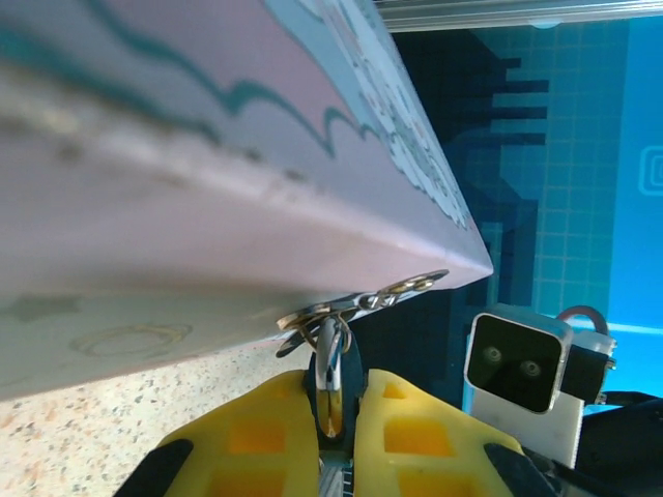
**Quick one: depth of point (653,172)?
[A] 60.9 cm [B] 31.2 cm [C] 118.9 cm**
[A] 60.9 cm

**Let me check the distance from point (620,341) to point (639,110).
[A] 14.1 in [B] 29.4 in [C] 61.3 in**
[A] 14.1 in

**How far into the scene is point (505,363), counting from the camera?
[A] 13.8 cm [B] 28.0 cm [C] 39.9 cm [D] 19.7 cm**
[D] 19.7 cm

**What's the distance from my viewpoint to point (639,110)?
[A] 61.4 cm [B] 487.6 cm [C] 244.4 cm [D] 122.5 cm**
[A] 61.4 cm

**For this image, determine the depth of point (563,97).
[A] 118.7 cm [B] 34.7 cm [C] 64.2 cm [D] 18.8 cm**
[C] 64.2 cm

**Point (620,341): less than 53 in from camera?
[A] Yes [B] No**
[A] Yes

